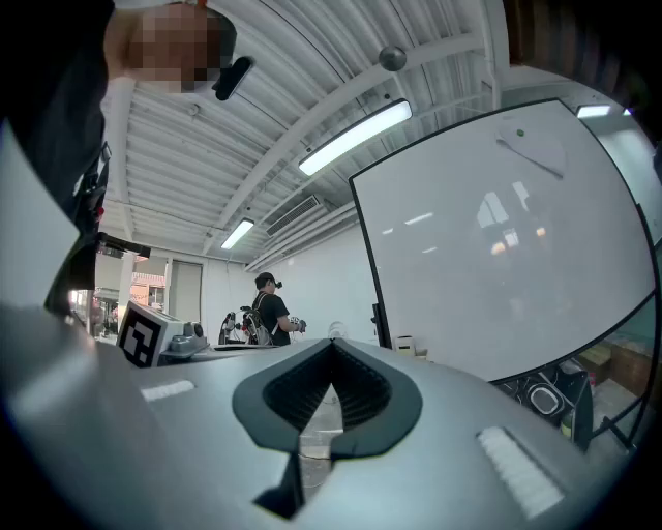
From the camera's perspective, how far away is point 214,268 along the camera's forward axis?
3414mm

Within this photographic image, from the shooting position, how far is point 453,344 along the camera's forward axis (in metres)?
0.353

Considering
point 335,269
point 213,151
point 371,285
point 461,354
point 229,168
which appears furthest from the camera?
point 335,269

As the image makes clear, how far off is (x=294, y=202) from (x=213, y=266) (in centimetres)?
288.7

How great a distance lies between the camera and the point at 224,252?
3309 millimetres

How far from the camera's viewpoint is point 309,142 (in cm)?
136.9

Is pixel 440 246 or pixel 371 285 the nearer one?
pixel 440 246

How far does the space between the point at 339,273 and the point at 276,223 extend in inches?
53.00

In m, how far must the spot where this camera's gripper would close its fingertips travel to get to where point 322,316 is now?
2.716

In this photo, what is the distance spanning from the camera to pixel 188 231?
2.327m

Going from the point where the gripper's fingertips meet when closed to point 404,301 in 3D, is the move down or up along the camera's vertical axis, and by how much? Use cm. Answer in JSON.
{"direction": "down", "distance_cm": 6.6}

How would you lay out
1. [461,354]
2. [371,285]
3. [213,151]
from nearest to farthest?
[461,354], [213,151], [371,285]

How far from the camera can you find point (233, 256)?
3.559 m

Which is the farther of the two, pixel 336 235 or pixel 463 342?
pixel 336 235

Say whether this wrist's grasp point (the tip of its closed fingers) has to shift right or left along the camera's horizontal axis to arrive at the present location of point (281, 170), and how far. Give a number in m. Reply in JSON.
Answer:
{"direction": "left", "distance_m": 0.604}

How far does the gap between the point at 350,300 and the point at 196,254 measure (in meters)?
3.581

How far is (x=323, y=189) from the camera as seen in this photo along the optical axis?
82.28 inches

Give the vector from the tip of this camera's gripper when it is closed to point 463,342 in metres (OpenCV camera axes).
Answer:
(0.372, 0.168, 0.230)

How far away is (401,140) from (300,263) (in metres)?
2.666

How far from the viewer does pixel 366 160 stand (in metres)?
1.680

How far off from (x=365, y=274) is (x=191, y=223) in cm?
302.7

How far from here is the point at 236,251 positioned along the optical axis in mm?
3403

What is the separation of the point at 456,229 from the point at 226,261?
4593mm

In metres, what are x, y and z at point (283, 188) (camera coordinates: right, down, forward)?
(-0.675, -1.012, 1.961)

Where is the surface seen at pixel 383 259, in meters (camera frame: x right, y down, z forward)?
(0.168, -0.014, 0.516)

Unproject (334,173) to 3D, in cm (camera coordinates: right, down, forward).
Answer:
(1.2, -113.9, 182.6)

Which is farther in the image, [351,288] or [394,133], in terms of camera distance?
[351,288]
